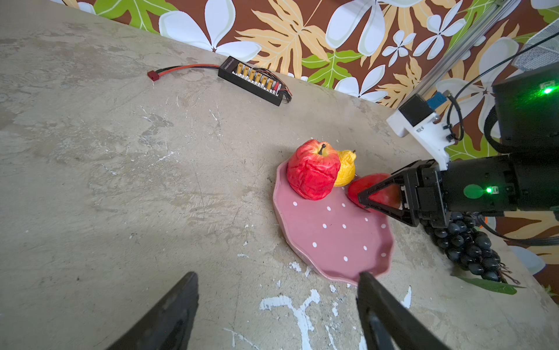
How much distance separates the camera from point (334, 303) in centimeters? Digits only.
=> 22.6
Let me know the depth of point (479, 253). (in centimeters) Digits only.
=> 32.0
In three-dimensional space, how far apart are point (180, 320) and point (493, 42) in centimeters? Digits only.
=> 94.0
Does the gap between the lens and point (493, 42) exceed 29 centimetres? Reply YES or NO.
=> YES
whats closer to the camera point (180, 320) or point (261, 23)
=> point (180, 320)
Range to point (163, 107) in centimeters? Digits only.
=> 29.3
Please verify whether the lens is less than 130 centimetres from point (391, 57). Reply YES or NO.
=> YES
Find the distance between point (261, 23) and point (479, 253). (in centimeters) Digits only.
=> 60.6
